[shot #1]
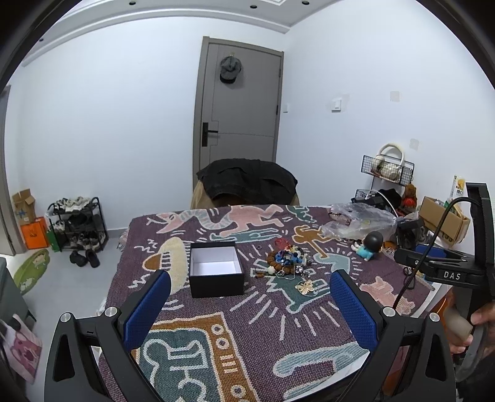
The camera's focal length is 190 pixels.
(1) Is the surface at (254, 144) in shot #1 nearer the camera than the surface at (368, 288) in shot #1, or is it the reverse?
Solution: The surface at (368, 288) in shot #1 is nearer the lens.
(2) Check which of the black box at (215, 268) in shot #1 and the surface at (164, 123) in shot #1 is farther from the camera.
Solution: That would be the surface at (164, 123) in shot #1.
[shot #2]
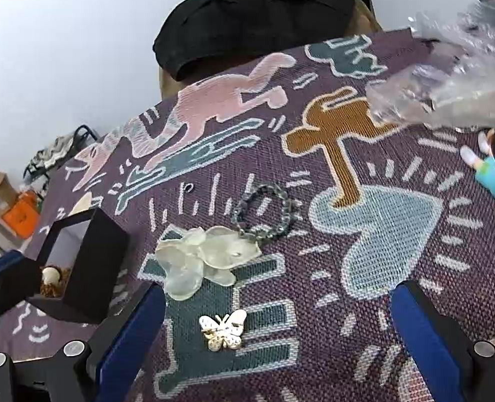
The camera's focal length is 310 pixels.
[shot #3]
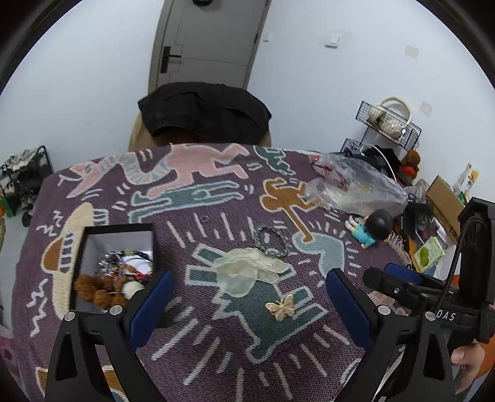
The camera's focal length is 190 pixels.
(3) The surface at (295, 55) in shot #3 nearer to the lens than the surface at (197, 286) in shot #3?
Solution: no
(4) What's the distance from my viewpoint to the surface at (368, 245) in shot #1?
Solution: 18.4 inches.
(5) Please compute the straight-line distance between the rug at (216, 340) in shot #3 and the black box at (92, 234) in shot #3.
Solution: roughly 8.1 inches
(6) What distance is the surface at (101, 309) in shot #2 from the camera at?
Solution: Somewhere near 11.1 inches.
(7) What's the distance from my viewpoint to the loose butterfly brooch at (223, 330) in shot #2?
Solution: The depth is 8.8 inches.
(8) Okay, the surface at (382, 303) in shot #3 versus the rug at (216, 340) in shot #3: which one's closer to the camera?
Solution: I'd say the rug at (216, 340) in shot #3.
